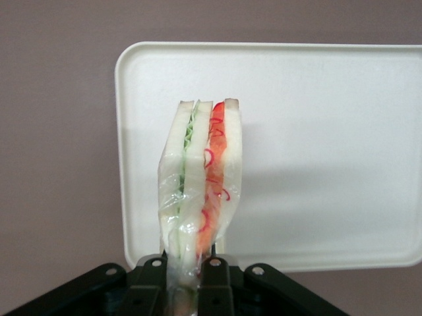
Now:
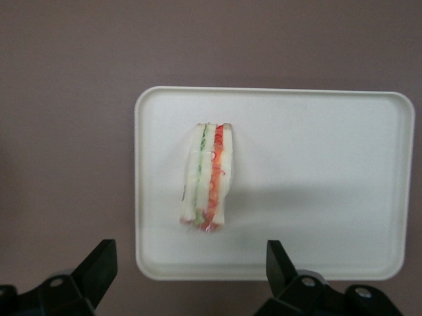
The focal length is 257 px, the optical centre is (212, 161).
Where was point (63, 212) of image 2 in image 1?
[33, 201]
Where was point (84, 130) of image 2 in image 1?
[52, 100]
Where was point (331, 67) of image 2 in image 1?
[353, 16]
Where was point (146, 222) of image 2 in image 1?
[135, 210]
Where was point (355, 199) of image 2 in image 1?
[378, 175]
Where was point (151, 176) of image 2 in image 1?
[139, 155]
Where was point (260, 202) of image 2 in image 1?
[269, 182]
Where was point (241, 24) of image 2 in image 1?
out of view
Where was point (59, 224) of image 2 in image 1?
[29, 216]
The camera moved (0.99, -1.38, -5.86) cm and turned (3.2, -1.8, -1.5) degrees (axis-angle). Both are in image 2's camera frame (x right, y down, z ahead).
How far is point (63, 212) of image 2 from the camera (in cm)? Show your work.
Match in image 1: (33, 201)
Lens distortion: small
Corrected for the turn = (33, 201) rotated by (-3.2, 1.8, 1.5) degrees = (42, 210)
Disparity in x = 42 − 63 = -21 px
Pixels from centre = 42 − 212 = -170 px
Depth = (focal length × move right − pixels from centre × move ahead) / disparity = (257 × 0.99 − (-170) × (-5.86)) / (-21) = (254.43 − 996.2) / (-21) = -741.77 / (-21) = 35.3 cm
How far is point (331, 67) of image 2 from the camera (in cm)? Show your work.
Match in image 1: (353, 16)
Lens distortion: small
Corrected for the turn = (353, 16) rotated by (-3.2, 1.8, 1.5) degrees = (363, 36)
Disparity in x = 363 − 331 = 32 px
Pixels from centre = 363 − 212 = 151 px
Depth = (focal length × move right − pixels from centre × move ahead) / disparity = (257 × 0.99 − 151 × (-5.86)) / 32 = (254.43 − (-884.86)) / 32 = 1139.29 / 32 = 35.6 cm
